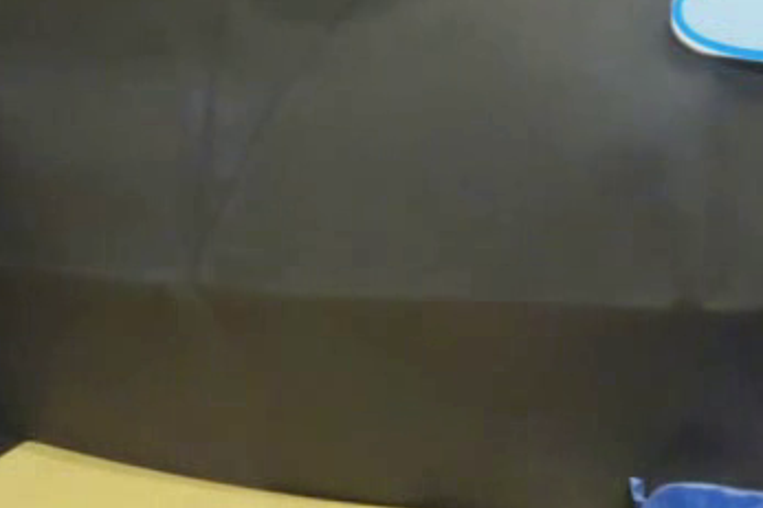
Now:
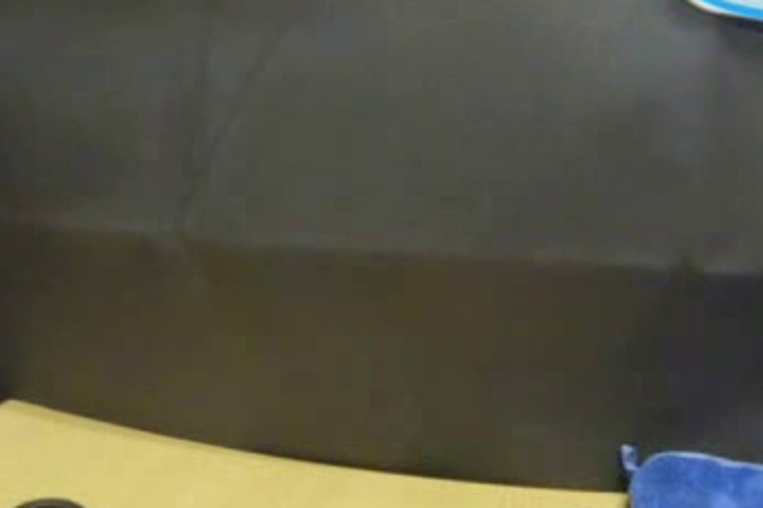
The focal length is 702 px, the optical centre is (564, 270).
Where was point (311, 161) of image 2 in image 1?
[320, 208]
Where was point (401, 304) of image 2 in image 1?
[412, 345]
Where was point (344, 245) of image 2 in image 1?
[355, 289]
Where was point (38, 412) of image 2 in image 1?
[56, 453]
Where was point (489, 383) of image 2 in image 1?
[499, 420]
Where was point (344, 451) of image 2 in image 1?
[359, 488]
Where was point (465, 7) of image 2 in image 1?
[466, 54]
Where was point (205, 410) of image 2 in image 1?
[222, 449]
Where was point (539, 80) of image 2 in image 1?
[541, 125]
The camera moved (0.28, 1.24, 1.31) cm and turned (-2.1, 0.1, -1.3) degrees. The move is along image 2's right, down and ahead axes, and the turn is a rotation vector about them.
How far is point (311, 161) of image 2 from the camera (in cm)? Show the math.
In image 1: (320, 208)
Lens distortion: too large to triangulate
Depth ≈ 41.1 cm
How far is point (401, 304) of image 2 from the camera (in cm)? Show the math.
In image 1: (412, 345)
Lens distortion: too large to triangulate
Depth ≈ 44.1 cm
